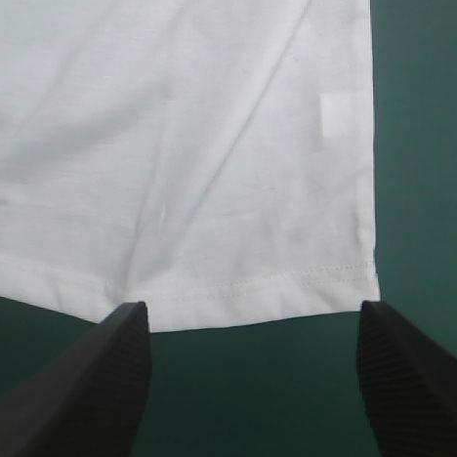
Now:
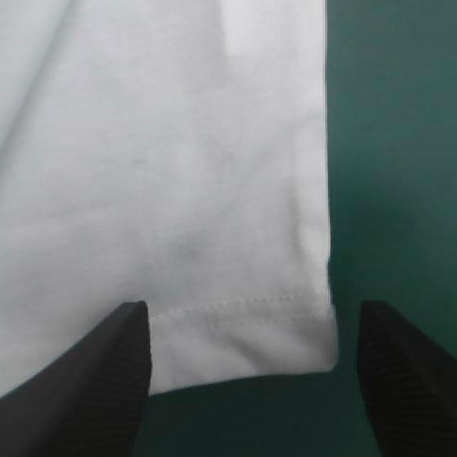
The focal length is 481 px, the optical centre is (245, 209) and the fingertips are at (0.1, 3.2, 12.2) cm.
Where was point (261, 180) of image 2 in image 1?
[337, 202]
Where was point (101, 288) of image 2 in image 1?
[246, 256]
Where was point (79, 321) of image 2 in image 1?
[232, 275]
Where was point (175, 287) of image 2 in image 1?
[287, 258]
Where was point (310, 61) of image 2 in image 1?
[365, 141]
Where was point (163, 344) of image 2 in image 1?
[278, 292]
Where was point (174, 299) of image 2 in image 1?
[286, 265]
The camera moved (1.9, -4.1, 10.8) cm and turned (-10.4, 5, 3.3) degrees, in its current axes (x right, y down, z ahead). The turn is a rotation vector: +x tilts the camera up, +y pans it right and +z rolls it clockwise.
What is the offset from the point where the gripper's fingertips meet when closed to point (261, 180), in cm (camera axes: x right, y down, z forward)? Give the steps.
Match in image 1: (337, 202)
Lens distortion: small
With the camera's turn undone = (337, 202) rotated by (10.4, -5, -3.3) degrees = (292, 110)
Shift in y = 110 − 180 = -70 px
Pixels from centre = 110 − 209 = -99 px
Depth = (focal length × move down − pixels from centre × move ahead) ÷ shift = (481 × (-4.1) − (-99) × 10.8) ÷ (-70) = (-1972.1 − (-1069.2)) ÷ (-70) = -902.9 ÷ (-70) = 12.9 cm
Right of the camera = (x − centre x) × depth ÷ focal length = (261 − 245) × 12.9 ÷ 481 = 0.4 cm
Down from the camera = (y − centre y) × depth ÷ focal length = (180 − 209) × 12.9 ÷ 481 = -0.8 cm
Offset = (right, down, depth) − fingertips = (0.4, -0.8, 12.9) − (0.1, 3.2, 12.2) = (0.3, -4.0, 0.7) cm
Between the fingers? no
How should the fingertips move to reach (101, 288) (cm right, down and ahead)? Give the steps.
Match in image 1: (246, 256)
Lens distortion: small
With the camera's turn undone = (246, 256) rotated by (10.4, -5, -3.3) degrees = (204, 170)
Shift in y = 170 − 288 = -118 px
Pixels from centre = 170 − 209 = -39 px
Depth = (focal length × move down − pixels from centre × move ahead) ÷ shift = (481 × (-4.1) − (-39) × 10.8) ÷ (-118) = (-1972.1 − (-421.2)) ÷ (-118) = -1550.9 ÷ (-118) = 13.1 cm
Right of the camera = (x − centre x) × depth ÷ focal length = (101 − 245) × 13.1 ÷ 481 = -3.9 cm
Down from the camera = (y − centre y) × depth ÷ focal length = (288 − 209) × 13.1 ÷ 481 = 2.2 cm
Offset = (right, down, depth) − fingertips = (-3.9, 2.2, 13.1) − (0.1, 3.2, 12.2) = (-4.0, -1.0, 0.9) cm
Between the fingers? maybe
